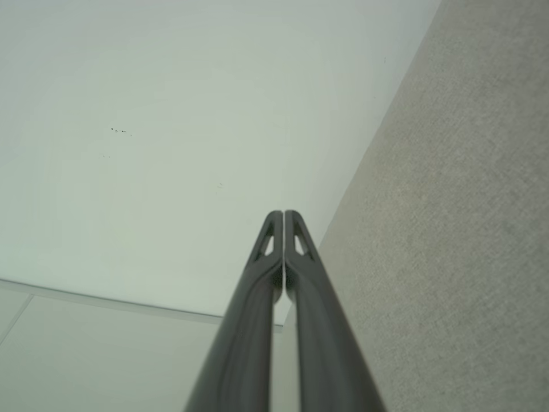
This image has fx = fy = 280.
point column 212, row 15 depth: 507 mm
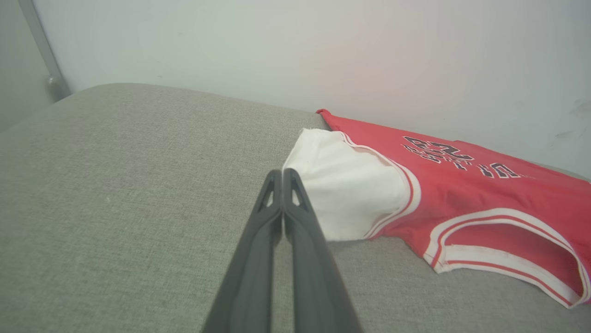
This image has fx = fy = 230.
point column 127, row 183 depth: 215 mm
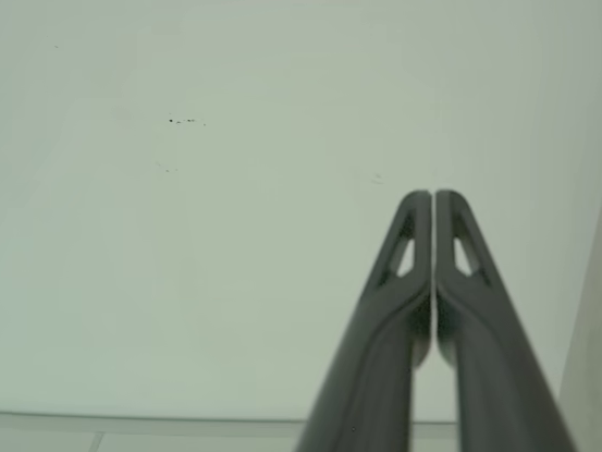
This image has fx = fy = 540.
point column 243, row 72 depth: 671 mm
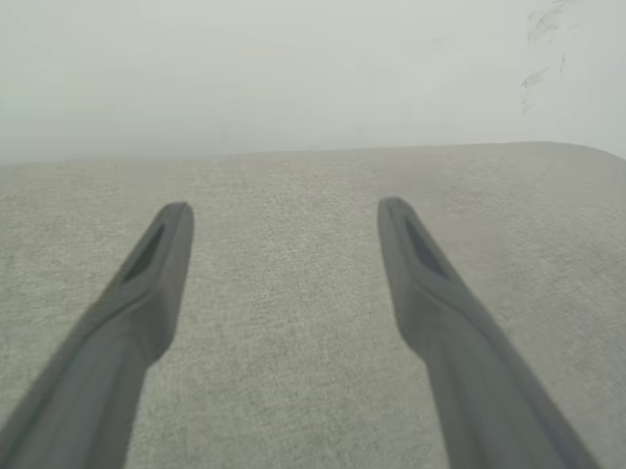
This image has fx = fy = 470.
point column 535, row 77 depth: 723 mm
